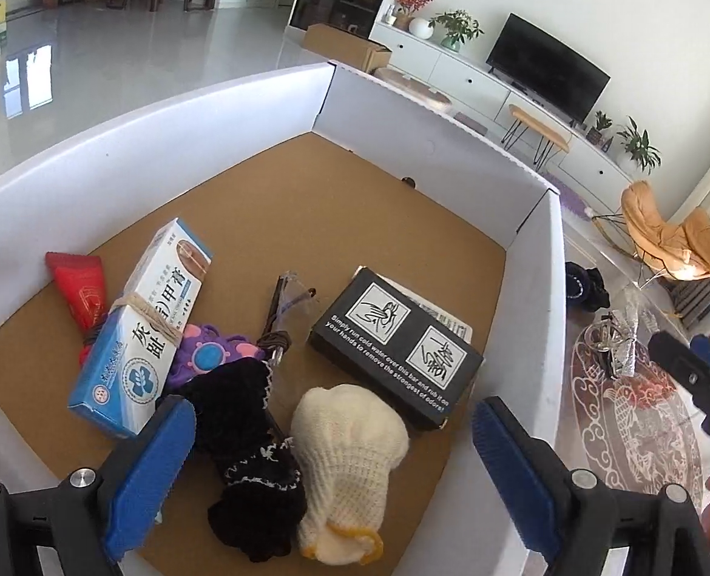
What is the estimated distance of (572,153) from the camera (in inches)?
90.88

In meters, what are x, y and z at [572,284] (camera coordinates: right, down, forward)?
(0.270, -0.006, 0.405)

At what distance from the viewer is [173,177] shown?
0.28 meters

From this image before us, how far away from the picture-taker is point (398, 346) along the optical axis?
22.8 cm

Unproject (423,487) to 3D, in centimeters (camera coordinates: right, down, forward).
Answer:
(4.6, 12.6, 21.0)

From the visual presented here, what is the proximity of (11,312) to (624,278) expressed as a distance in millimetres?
832

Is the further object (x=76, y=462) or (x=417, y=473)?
(x=417, y=473)

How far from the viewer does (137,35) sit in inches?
82.19

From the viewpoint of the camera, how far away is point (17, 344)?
0.543 feet

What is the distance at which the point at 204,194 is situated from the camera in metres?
0.30

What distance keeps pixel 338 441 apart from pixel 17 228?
8.92 inches

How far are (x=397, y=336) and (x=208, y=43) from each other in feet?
9.73

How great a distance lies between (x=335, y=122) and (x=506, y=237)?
25.3 cm

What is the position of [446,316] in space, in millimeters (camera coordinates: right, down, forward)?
(79, 24, 312)

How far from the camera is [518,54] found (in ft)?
7.31

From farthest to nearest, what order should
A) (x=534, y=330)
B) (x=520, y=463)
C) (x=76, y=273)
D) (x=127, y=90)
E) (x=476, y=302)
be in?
(x=127, y=90) → (x=476, y=302) → (x=534, y=330) → (x=76, y=273) → (x=520, y=463)

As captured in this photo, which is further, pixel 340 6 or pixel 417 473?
pixel 340 6

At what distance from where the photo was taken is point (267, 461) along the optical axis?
15.1 cm

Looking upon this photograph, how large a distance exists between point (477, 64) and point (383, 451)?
3.08 meters

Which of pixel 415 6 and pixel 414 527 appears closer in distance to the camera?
pixel 414 527

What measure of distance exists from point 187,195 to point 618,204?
302.6 centimetres

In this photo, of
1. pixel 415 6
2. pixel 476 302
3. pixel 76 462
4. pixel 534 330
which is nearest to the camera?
pixel 76 462

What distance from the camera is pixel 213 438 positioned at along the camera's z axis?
0.15 metres
